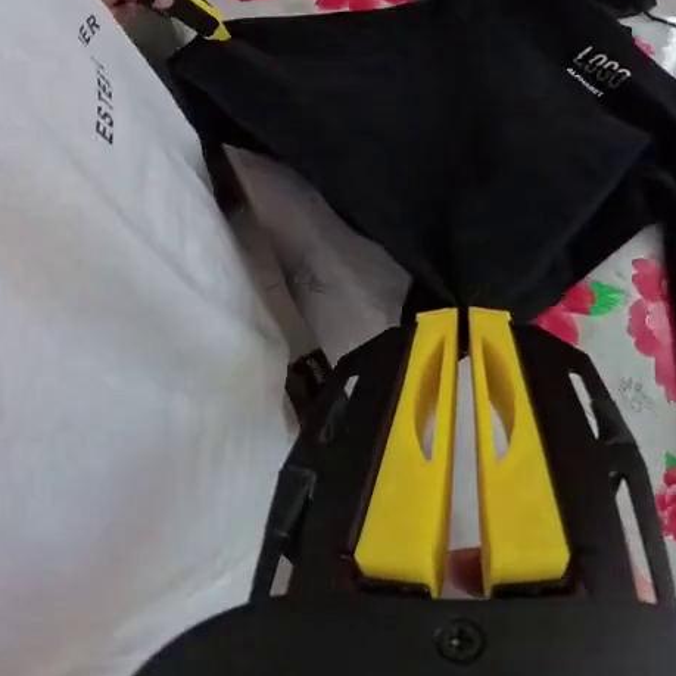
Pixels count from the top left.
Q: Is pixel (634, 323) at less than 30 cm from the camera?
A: No
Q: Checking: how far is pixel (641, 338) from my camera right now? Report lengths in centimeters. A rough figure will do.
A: 37
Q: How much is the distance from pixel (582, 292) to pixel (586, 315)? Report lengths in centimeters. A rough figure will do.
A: 3
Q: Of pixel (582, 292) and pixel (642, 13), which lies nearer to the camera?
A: pixel (582, 292)
